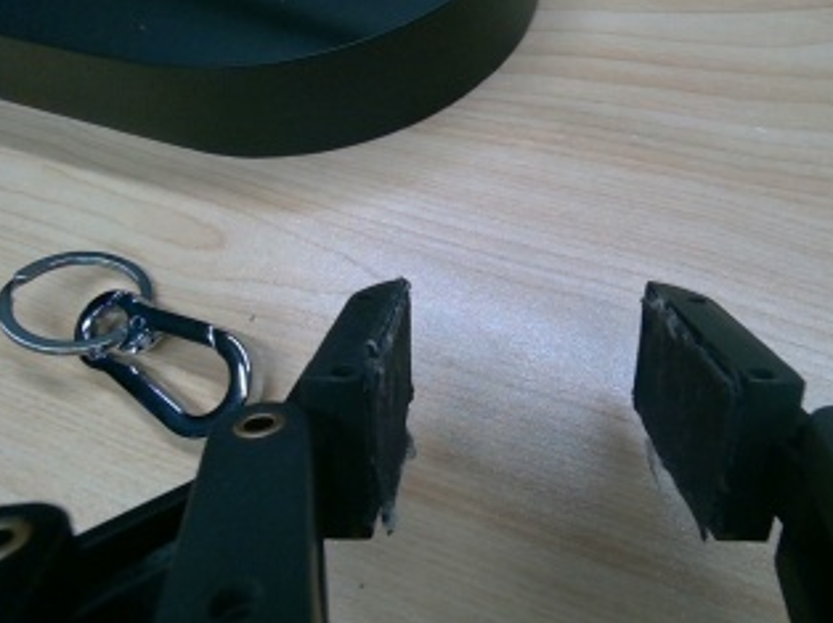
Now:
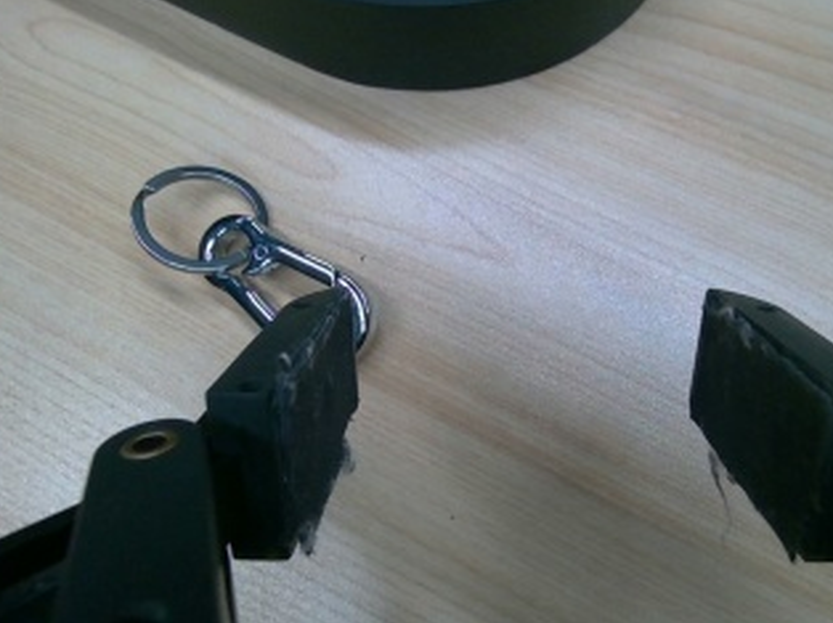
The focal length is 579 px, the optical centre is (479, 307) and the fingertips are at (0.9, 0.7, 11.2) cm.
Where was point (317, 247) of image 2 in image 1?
[203, 314]
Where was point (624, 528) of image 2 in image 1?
[563, 568]
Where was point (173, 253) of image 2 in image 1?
[45, 337]
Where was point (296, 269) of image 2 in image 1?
[185, 338]
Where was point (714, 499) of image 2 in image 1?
[661, 516]
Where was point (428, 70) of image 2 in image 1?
[308, 129]
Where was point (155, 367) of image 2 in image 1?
[25, 466]
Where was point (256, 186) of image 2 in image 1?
[140, 265]
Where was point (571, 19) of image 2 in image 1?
[446, 66]
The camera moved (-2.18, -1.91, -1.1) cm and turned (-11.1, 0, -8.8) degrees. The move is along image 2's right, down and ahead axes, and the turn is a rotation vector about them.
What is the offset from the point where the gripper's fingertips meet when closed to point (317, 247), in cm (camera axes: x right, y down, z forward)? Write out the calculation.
Match in image 1: (203, 314)
Lens distortion: small
Corrected for the turn = (203, 314) rotated by (11.1, 0, 8.8) degrees = (207, 157)
Shift in x = 207 - 317 = -110 px
Pixels from centre = 207 - 479 = -272 px
Depth = (focal length × move right - pixels from centre × move ahead) / shift = (579 × (-2.18) - (-272) × (-1.1)) / (-110) = (-1262.22 - 299.2) / (-110) = -1561.42 / (-110) = 14.2 cm
Right of the camera = (x - centre x) × depth / focal length = (317 - 479) × 14.2 / 579 = -4.0 cm
Down from the camera = (y - centre y) × depth / focal length = (247 - 307) × 14.2 / 579 = -1.5 cm
From the fingertips = (right, down, depth) - fingertips = (-4.0, -1.5, 14.2) - (0.9, 0.7, 11.2) = (-4.9, -2.2, 3.0) cm
Between the fingers? no
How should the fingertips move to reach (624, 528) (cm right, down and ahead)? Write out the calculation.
Match in image 1: (563, 568)
Lens distortion: small
Corrected for the turn = (563, 568) rotated by (11.1, 0, 8.8) degrees = (528, 452)
Shift in x = 528 - 624 = -96 px
Pixels from centre = 528 - 479 = 49 px
Depth = (focal length × move right - pixels from centre × move ahead) / shift = (579 × (-2.18) - 49 × (-1.1)) / (-96) = (-1262.22 - (-53.9)) / (-96) = -1208.32 / (-96) = 12.6 cm
Right of the camera = (x - centre x) × depth / focal length = (624 - 479) × 12.6 / 579 = 3.2 cm
Down from the camera = (y - centre y) × depth / focal length = (528 - 307) × 12.6 / 579 = 4.8 cm
From the fingertips = (right, down, depth) - fingertips = (3.2, 4.8, 12.6) - (0.9, 0.7, 11.2) = (2.3, 4.1, 1.4) cm
Between the fingers? no
